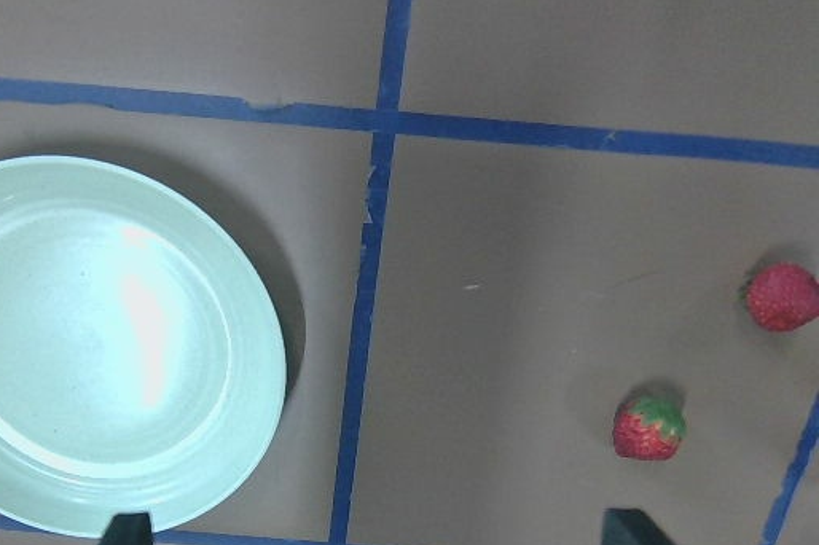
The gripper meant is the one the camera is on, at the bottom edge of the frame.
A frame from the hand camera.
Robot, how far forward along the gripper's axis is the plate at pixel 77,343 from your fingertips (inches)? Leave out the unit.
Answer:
8.3
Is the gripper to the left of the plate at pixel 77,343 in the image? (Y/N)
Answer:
N
